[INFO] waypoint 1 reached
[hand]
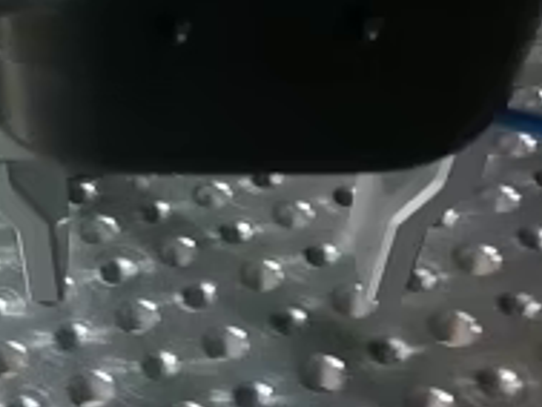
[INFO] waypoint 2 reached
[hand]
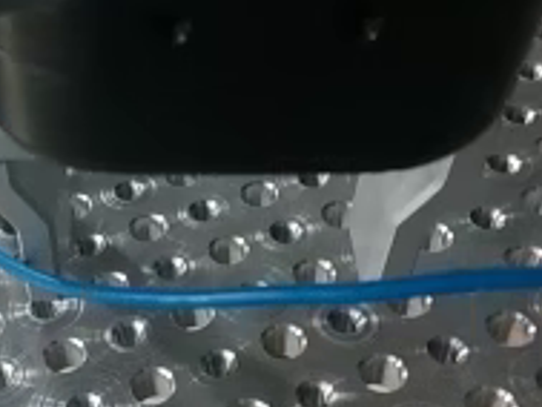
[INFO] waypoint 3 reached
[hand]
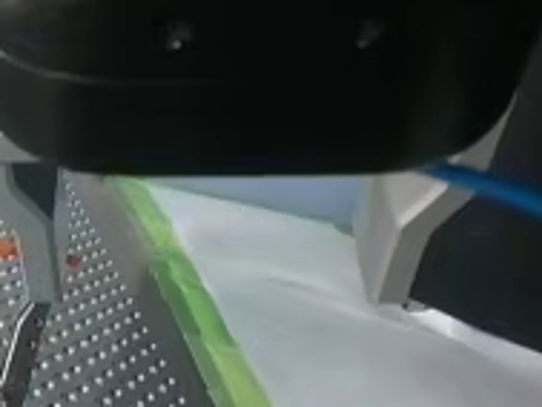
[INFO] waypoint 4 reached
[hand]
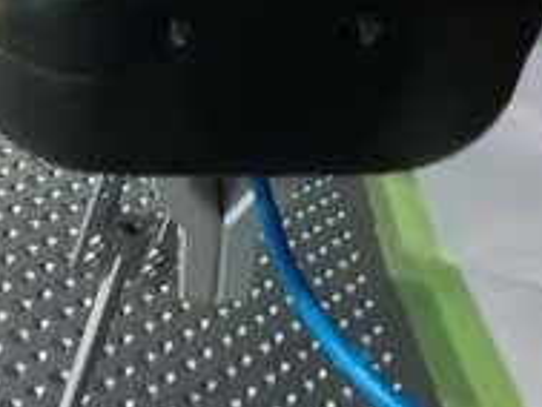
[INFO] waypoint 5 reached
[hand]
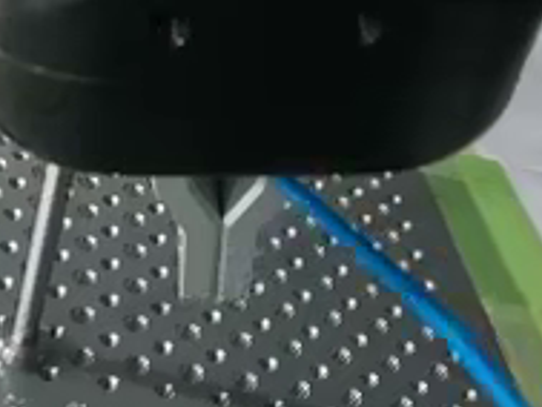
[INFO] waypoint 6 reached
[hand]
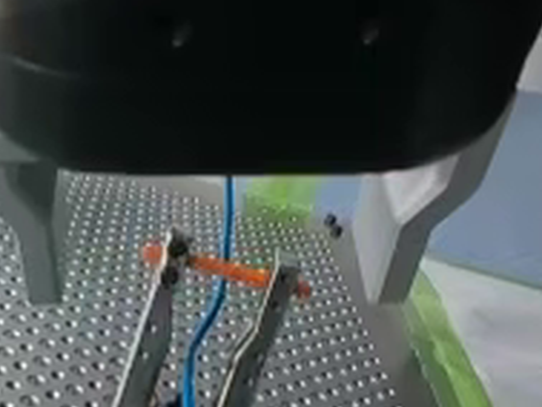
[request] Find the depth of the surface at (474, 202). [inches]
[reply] Somewhere near 43.6 inches.
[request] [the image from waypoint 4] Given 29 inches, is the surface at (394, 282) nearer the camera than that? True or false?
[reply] True
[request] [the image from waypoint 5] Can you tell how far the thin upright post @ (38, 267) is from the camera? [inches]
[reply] It's about 10.2 inches away.
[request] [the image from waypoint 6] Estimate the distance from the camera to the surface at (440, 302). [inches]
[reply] 29.2 inches, roughly.
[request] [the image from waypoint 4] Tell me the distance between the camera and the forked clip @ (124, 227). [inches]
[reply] Its depth is about 10.6 inches.
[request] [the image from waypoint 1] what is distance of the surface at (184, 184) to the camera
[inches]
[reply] Around 8.2 inches.
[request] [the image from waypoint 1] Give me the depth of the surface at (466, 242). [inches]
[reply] Maybe 7.7 inches.
